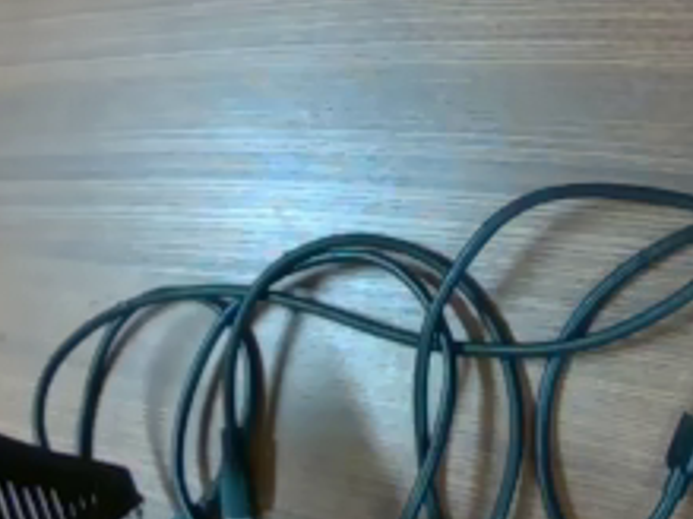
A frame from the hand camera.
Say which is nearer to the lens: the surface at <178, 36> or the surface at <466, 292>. The surface at <466, 292>.
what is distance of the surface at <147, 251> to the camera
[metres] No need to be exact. Roughly 0.50 meters.
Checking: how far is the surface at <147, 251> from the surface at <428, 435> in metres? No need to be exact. Roughly 0.18 meters.
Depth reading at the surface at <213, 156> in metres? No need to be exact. Roughly 0.49 meters.
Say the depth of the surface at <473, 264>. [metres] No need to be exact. Roughly 0.41 meters.
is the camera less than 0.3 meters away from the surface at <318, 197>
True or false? False.
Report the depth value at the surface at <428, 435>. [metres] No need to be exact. Roughly 0.41 meters.
